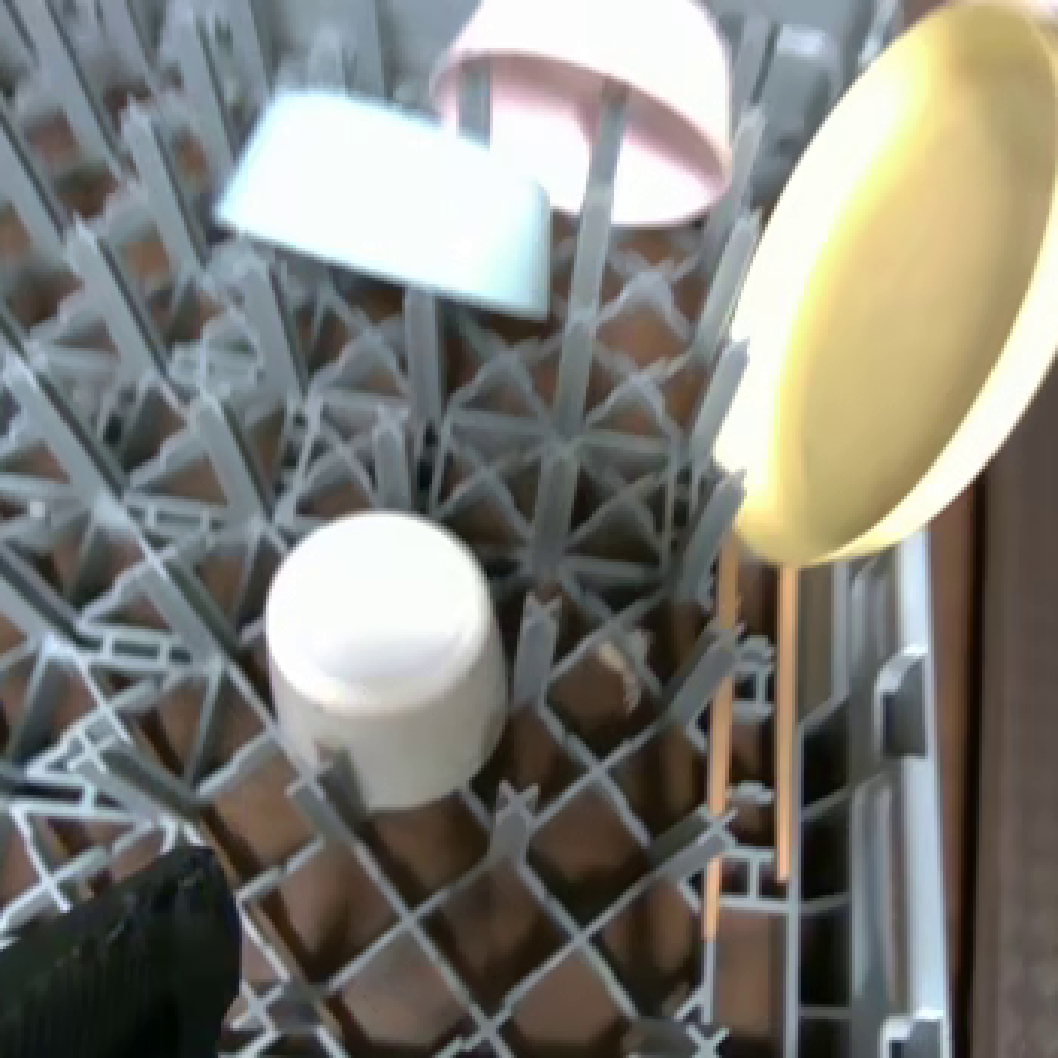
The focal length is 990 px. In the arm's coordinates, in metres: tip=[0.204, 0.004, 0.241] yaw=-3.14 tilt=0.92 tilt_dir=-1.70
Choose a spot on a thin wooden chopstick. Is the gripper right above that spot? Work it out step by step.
Thin wooden chopstick: pixel (717, 775)
Spot straight below the gripper: (504, 984)
Offset right in the picture ≈ 0.067 m
Offset up in the picture ≈ 0.067 m
Picture right, in the arm's axes = (cos(yaw), sin(yaw)) = (cos(-3.14), sin(-3.14)) = (-1.000, -0.002)
Picture up, in the arm's axes = (-sin(yaw), cos(yaw)) = (0.002, -1.000)
Move = offset right · picture right + offset up · picture up = 0.067 · (-1.000, -0.002) + 0.067 · (0.002, -1.000) = (-0.067, -0.067) m
New position = tip + move = (0.204, 0.004) + (-0.067, -0.067) = (0.137, -0.063) m
Length of the move = √((-0.067)² + (-0.067)²) = 0.095 m
Lined up (within 0.02 m)? 0.095 ≥ 0.02, so no
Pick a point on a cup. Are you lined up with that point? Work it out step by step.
Cup: pixel (382, 636)
Spot straight below the gripper: (504, 984)
Offset right in the picture ≈ -0.042 m
Offset up in the picture ≈ 0.077 m
Picture right, in the arm's axes = (cos(yaw), sin(yaw)) = (cos(-3.14), sin(-3.14)) = (-1.000, -0.002)
Picture up, in the arm's axes = (-sin(yaw), cos(yaw)) = (0.002, -1.000)
Move = offset right · picture right + offset up · picture up = -0.042 · (-1.000, -0.002) + 0.077 · (0.002, -1.000) = (0.042, -0.077) m
New position = tip + move = (0.204, 0.004) + (0.042, -0.077) = (0.246, -0.073) m
Length of the move = √(0.042² + (-0.077)²) = 0.088 m
Lined up (within 0.02 m)? 0.088 ≥ 0.02, so no
